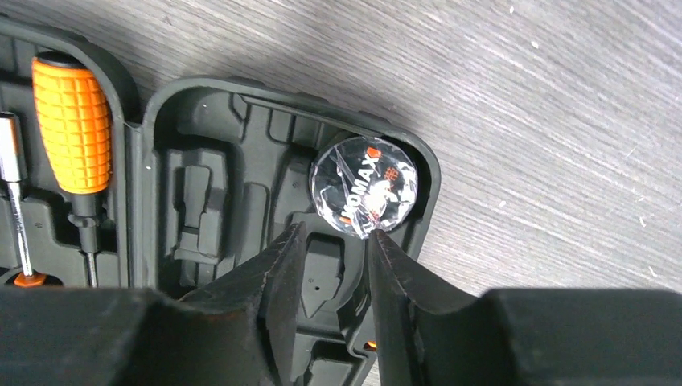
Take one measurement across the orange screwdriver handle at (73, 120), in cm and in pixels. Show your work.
Actual span ≈ 6.2 cm
Endpoints: (62, 63), (89, 194)
Span in pixels = √((89 - 62)² + (194 - 63)²) = 134 px
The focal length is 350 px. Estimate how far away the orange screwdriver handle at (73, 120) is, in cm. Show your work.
Distance from the camera = focal length · actual span / span in pixels = 350 · 6.2 / 134 = 16.2 cm
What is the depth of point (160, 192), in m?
0.171
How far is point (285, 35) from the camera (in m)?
0.169
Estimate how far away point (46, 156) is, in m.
0.176
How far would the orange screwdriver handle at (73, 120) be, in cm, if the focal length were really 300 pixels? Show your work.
Distance from the camera = focal length · actual span / span in pixels = 300 · 6.2 / 134 = 13.9 cm
